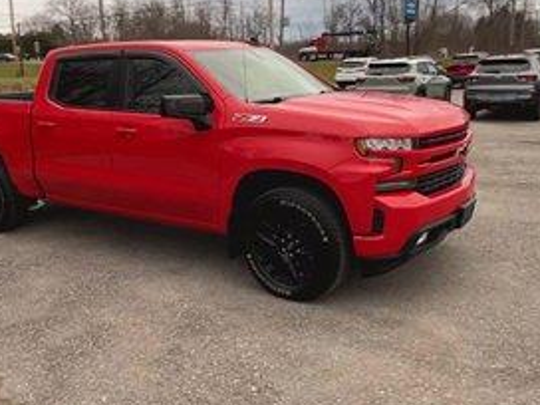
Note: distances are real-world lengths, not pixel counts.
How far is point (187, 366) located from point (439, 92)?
61.3 ft

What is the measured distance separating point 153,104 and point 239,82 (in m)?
0.75

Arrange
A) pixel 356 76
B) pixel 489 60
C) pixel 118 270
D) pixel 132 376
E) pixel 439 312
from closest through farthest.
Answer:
pixel 132 376 < pixel 439 312 < pixel 118 270 < pixel 489 60 < pixel 356 76

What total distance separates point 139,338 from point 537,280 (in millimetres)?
3067

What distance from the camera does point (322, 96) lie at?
17.5 ft

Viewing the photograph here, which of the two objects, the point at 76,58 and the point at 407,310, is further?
the point at 76,58

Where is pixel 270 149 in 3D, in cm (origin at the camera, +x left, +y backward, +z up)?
(0, -458, 38)

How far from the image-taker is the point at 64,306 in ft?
15.9

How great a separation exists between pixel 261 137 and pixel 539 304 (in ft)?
7.53

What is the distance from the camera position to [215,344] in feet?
13.6

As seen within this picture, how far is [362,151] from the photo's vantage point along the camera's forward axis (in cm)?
428

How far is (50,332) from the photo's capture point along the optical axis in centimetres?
441

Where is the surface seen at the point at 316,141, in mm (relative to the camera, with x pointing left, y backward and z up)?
(-318, -4400, 422)

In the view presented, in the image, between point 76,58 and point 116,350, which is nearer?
point 116,350

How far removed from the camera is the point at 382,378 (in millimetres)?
3654

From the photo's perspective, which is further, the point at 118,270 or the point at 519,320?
the point at 118,270

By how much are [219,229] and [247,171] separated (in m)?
0.61

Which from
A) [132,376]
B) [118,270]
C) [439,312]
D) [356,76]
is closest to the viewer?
[132,376]

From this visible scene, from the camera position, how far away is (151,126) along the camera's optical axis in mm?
5180

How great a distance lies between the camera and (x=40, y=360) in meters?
4.01

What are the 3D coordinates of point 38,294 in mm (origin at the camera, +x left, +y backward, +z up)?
(1891, -5104, -751)

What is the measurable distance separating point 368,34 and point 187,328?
64.1m

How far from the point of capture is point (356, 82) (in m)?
27.7
